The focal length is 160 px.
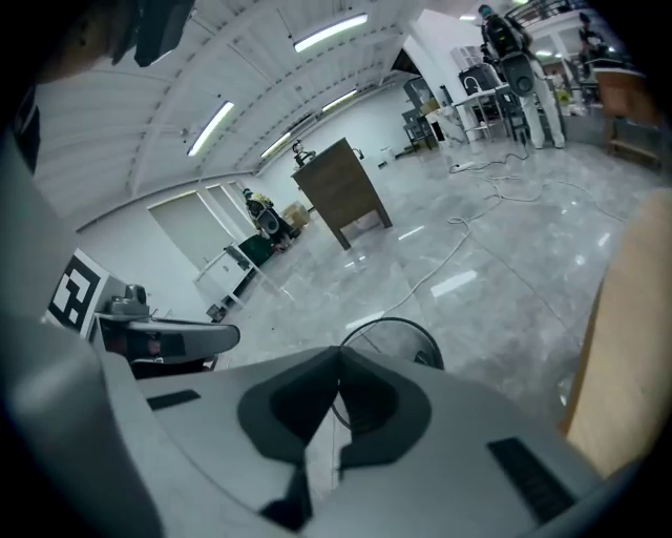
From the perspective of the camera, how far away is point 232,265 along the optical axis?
279.6cm

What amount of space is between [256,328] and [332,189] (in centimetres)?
130.9

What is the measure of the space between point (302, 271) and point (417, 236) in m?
1.128

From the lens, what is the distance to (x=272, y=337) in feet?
3.358

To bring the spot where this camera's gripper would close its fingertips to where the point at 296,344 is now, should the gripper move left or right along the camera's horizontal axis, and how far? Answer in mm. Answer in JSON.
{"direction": "left", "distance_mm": 238}

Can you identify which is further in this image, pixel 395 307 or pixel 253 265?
pixel 253 265

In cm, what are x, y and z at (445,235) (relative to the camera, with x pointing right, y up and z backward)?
(59.0, 18.9, -78.2)

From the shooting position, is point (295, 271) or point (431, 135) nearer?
point (295, 271)

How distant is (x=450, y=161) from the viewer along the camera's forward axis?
1.647 meters

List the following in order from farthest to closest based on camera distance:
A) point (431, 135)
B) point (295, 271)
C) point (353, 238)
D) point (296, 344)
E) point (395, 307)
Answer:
1. point (431, 135)
2. point (295, 271)
3. point (353, 238)
4. point (296, 344)
5. point (395, 307)

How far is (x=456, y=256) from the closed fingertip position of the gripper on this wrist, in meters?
0.781

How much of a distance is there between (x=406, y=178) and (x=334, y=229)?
1.688 m

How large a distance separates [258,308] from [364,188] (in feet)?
5.099

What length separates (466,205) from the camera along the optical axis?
849 mm

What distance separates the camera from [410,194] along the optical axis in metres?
1.520

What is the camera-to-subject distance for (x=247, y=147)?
3.579m

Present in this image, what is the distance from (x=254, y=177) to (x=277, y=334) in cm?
645.5

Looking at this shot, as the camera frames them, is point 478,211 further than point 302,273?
No

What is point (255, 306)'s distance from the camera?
1.701 meters

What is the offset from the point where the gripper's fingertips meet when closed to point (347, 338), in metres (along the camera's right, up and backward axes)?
(0.025, -0.114, -0.260)

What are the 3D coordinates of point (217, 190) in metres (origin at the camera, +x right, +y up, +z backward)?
(-3.516, 2.289, -3.658)

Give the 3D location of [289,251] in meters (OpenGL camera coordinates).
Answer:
(-0.884, 0.320, -2.710)

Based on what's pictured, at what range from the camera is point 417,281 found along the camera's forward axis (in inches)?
27.26

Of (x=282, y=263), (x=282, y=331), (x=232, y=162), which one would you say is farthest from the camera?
(x=232, y=162)

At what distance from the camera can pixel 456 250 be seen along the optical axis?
0.669m

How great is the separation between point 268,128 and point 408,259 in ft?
17.124

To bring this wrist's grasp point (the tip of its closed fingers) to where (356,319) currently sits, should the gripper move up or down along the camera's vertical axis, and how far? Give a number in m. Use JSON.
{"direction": "down", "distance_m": 0.185}
